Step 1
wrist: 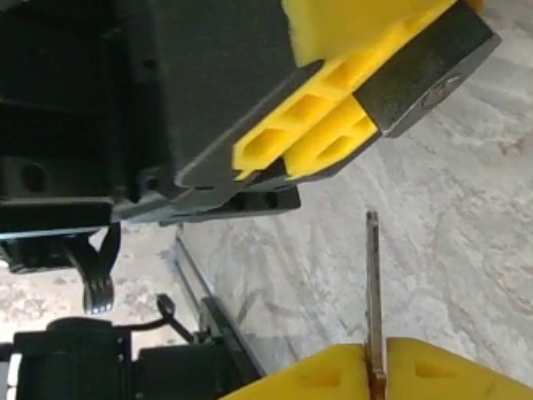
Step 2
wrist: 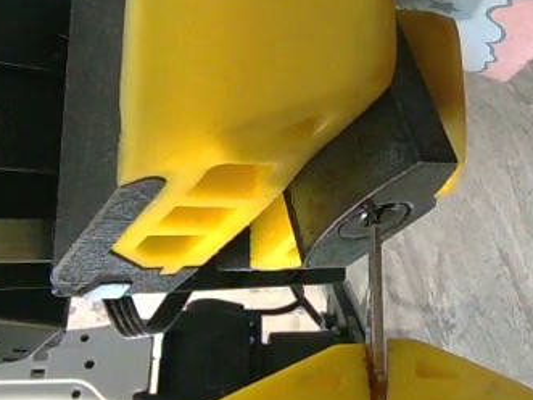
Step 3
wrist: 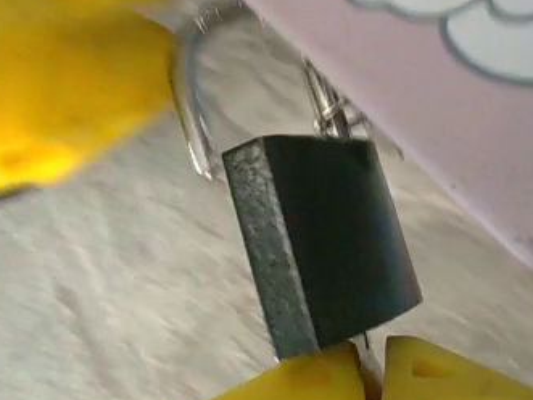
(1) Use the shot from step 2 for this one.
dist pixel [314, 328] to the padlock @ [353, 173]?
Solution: 475 mm
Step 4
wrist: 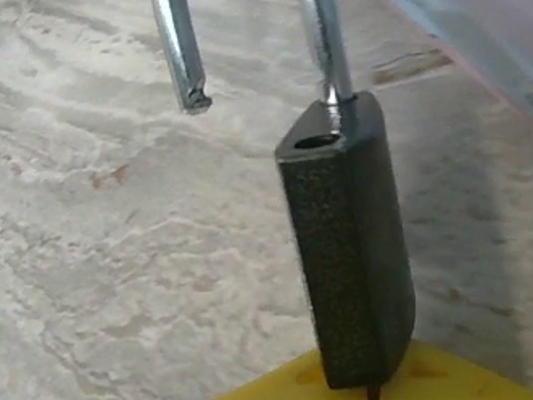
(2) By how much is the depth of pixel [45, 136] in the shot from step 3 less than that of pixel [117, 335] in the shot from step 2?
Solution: 335 mm
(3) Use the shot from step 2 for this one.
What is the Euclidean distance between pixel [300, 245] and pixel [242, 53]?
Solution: 34 mm
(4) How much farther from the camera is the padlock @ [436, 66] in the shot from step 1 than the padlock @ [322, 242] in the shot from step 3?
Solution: 41 mm
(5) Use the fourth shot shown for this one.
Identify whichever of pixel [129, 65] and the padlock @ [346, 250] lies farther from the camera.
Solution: Pixel [129, 65]
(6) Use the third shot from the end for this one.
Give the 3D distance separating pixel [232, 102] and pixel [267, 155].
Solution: 10 mm
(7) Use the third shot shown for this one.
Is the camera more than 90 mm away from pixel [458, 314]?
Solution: Yes
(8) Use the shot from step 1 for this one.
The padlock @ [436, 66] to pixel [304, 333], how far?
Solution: 240 mm
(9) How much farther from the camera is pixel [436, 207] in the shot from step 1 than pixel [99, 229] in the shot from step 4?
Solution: 62 mm
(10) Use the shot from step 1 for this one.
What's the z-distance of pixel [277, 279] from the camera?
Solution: 391 mm
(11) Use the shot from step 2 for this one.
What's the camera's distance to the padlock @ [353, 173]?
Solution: 87 mm
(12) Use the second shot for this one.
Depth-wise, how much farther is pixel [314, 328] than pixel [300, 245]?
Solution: 447 mm
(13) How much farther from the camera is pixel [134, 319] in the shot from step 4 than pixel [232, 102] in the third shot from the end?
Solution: 59 mm
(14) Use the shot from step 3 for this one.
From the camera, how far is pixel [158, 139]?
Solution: 200 mm
